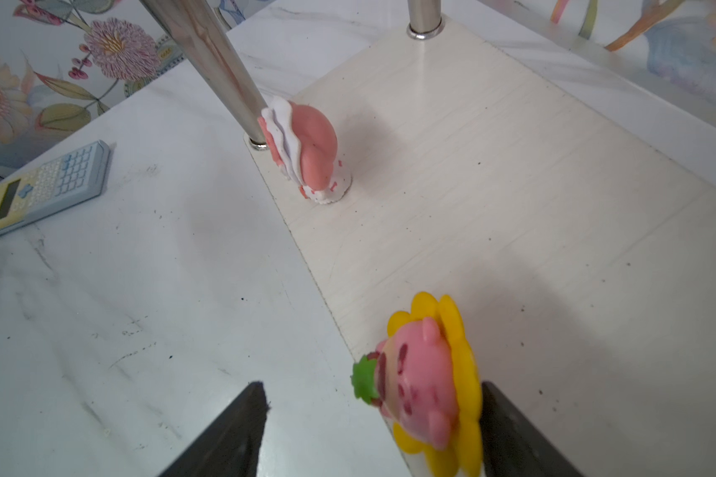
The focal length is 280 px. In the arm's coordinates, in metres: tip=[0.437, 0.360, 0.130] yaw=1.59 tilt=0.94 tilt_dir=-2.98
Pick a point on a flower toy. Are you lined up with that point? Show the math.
Flower toy: pixel (428, 381)
Going straight down, the gripper lands at: (374, 399)
Error right in the image ≈ 0.020 m
Error up in the image ≈ 0.006 m
Image right, in the arm's axes = (cos(yaw), sin(yaw)) = (cos(1.59), sin(1.59)) = (-0.019, 1.000)
Image up, in the arm's axes = (-sin(yaw), cos(yaw)) = (-1.000, -0.019)
Move = error right × image right + error up × image up = 0.020 × (-0.019, 1.000) + 0.006 × (-1.000, -0.019) = (-0.006, 0.020) m
New position = tip + move = (0.437, 0.360) + (-0.006, 0.020) = (0.431, 0.380) m
Distance to move = √((-0.006)² + 0.020²) = 0.021 m
Lined up (within 0.02 m)? 0.021 ≥ 0.02, so no
